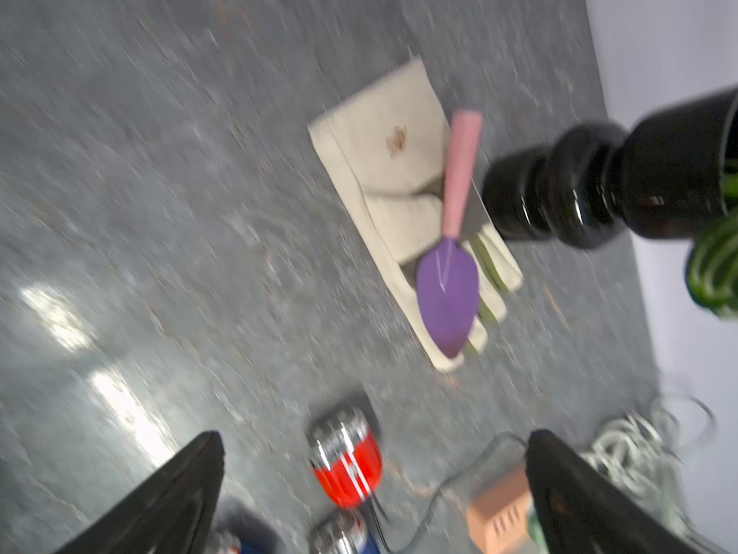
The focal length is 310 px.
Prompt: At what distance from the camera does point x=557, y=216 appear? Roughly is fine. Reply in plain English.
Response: From where the picture was taken, point x=557, y=216 is about 27 cm away.

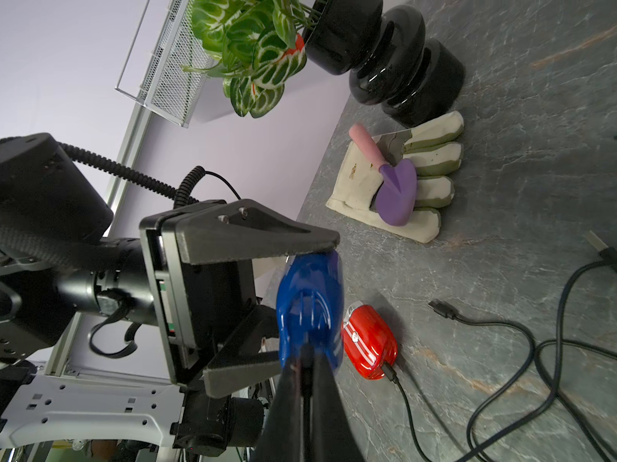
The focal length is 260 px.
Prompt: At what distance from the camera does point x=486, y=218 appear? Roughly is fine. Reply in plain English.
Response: From where the picture was taken, point x=486, y=218 is about 23 cm away.

